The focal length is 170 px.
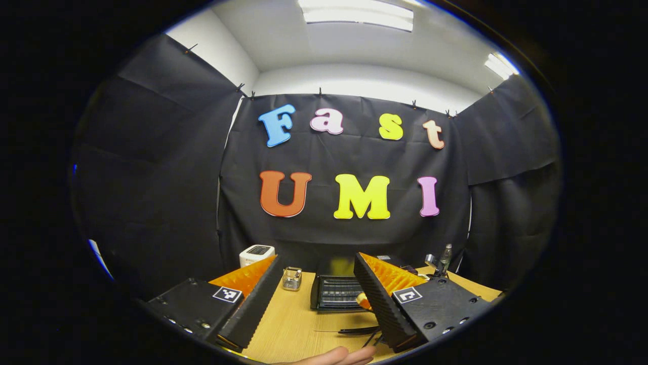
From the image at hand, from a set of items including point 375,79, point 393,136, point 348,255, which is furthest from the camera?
point 375,79

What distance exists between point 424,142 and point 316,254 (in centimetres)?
107.7

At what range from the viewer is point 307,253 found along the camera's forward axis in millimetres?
806

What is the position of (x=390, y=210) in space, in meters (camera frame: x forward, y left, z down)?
(0.851, -0.390, 0.158)

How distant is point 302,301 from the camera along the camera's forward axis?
43.3 centimetres

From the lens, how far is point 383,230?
2.689 feet

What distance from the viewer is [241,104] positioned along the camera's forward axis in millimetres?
979

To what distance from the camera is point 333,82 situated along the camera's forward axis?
133.3 centimetres

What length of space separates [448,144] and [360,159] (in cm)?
72.3

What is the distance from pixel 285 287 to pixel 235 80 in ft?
6.296

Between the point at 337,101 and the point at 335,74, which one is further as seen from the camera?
the point at 335,74

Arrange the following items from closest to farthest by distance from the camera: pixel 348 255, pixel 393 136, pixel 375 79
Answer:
pixel 348 255
pixel 393 136
pixel 375 79

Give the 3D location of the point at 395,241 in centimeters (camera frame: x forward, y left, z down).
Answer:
(80.0, -41.4, 35.2)

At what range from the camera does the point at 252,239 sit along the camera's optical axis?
2.698 ft

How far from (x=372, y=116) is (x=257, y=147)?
82.8cm

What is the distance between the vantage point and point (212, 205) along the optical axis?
781 millimetres

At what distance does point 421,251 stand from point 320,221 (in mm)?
670

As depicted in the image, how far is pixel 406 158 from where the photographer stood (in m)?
0.934

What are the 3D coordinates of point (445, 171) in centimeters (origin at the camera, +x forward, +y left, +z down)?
(85.6, -83.7, -11.5)

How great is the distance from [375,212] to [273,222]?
57.0 cm

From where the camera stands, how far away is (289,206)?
2.870 ft

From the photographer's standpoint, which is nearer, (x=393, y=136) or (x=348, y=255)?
(x=348, y=255)
